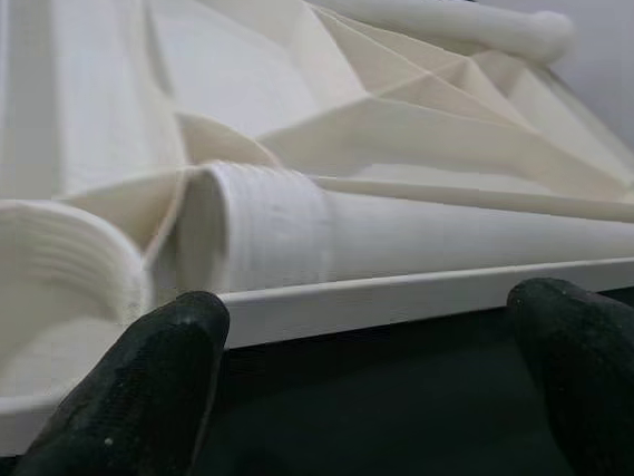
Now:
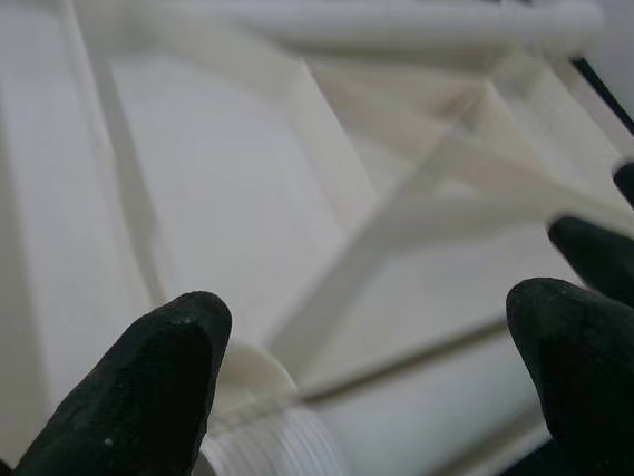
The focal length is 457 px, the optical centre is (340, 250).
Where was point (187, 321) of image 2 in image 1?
on the gripper
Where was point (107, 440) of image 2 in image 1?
on the gripper
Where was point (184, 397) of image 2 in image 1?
on the gripper
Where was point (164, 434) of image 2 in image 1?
on the gripper
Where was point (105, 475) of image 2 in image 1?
on the gripper
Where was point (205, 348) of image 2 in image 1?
on the gripper
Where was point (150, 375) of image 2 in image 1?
on the gripper
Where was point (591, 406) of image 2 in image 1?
on the gripper
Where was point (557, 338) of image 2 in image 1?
on the gripper
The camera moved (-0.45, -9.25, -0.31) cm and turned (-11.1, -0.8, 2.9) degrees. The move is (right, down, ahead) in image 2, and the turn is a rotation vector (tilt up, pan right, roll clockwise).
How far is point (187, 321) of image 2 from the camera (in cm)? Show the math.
In image 1: it moves with the camera, so can't triangulate
Depth by eye ~ 8.1 cm
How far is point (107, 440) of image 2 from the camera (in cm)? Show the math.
In image 1: it moves with the camera, so can't triangulate
Depth by eye ~ 5.8 cm
